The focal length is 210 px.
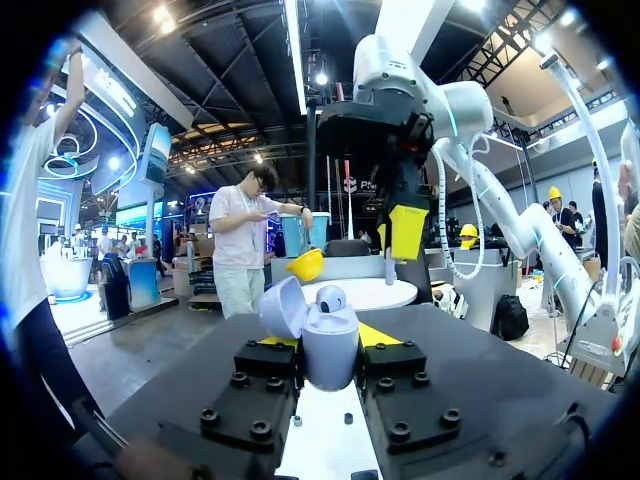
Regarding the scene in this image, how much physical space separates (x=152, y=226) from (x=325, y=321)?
3886 mm

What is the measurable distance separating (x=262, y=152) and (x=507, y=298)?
6.461 m

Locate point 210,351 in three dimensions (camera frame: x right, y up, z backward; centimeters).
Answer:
(-25.4, -22.7, -35.5)

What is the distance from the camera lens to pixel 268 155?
565.5 cm

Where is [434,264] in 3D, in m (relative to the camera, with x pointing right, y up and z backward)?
(1.390, -0.262, -2.543)

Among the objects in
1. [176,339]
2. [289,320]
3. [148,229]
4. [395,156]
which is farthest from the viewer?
[148,229]

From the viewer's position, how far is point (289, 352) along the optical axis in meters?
0.077

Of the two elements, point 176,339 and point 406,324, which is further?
point 176,339

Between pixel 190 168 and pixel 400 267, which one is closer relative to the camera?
pixel 400 267

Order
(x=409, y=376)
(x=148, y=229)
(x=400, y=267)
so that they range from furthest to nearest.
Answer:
1. (x=148, y=229)
2. (x=400, y=267)
3. (x=409, y=376)

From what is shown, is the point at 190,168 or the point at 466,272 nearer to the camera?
the point at 466,272

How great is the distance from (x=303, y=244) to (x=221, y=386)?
1211mm

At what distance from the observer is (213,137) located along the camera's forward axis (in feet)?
15.674

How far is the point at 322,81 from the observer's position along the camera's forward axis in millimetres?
2263

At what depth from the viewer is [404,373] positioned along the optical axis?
6.7cm

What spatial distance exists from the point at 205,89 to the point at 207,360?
5.425 m

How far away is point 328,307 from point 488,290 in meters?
2.064

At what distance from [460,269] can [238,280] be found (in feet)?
6.750

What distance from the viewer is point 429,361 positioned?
0.305m

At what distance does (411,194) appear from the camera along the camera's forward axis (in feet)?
0.485

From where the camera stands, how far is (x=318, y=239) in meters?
1.428

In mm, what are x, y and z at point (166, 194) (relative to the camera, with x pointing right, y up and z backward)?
(-5225, 1611, -5121)

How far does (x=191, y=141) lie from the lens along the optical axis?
4629 millimetres
